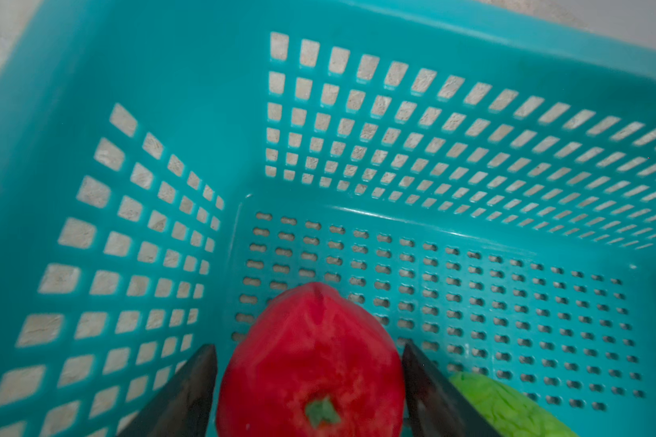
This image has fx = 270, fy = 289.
viewer distance to the red apple at <311, 368>: 7.8 cm
